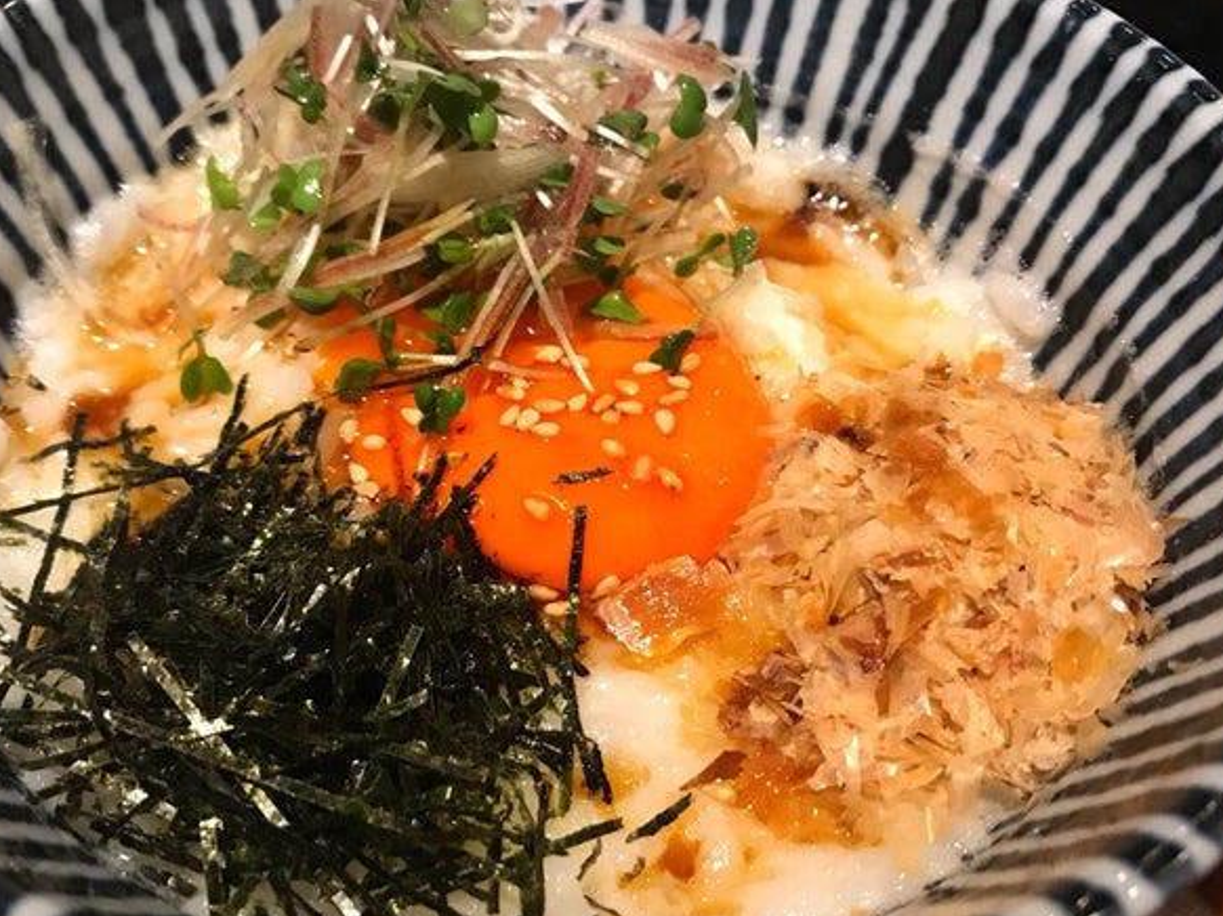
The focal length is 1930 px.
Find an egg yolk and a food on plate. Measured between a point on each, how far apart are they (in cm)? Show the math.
Egg yolk: at (576, 442), depth ≈ 18.8 cm
Food on plate: at (528, 507), depth ≈ 18.4 cm
Difference across the image ≈ 0.8 cm
Depth difference = 18.8 − 18.4 = 0.4 cm
Distance = √(difference across the image² + depth difference²) = √(0.8² + 0.4²) = 0.9 cm
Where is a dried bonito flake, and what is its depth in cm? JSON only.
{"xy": [940, 587], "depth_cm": 17.2}
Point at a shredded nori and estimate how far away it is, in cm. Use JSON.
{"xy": [293, 700], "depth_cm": 16.6}
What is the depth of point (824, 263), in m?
0.21
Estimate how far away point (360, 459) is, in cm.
19.1
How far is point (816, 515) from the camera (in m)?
0.18
